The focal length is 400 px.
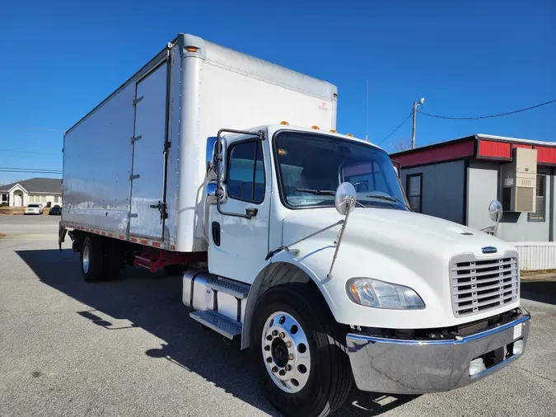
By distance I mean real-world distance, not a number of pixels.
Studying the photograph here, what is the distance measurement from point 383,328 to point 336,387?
0.53m

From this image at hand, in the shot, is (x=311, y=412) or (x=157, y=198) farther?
(x=157, y=198)

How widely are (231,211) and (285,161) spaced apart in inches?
32.7

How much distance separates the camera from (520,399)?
11.4ft

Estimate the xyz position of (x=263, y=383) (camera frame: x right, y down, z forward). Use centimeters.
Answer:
(-12, 144, 325)

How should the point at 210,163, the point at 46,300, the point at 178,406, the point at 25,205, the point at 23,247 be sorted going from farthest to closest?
the point at 25,205 > the point at 23,247 > the point at 46,300 > the point at 210,163 > the point at 178,406

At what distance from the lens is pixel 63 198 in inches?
415

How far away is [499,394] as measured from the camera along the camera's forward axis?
356cm

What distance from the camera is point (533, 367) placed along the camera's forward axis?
4.27m

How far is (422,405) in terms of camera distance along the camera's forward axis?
3309 mm

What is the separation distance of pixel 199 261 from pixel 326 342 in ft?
9.25

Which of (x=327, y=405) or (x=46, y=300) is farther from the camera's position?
(x=46, y=300)

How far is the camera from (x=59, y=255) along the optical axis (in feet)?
45.0

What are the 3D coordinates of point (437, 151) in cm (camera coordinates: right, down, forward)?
(476, -171, 1182)

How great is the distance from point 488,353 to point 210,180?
3109 mm

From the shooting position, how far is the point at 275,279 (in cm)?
359

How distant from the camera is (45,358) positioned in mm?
4223

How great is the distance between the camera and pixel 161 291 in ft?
25.4

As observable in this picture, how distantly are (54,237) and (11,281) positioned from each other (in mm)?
14850

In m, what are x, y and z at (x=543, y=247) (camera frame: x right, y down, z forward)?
(7.93, 1.17, 11.85)

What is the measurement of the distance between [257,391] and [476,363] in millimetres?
1857

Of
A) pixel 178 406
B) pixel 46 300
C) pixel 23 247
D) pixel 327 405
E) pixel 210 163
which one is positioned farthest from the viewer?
pixel 23 247
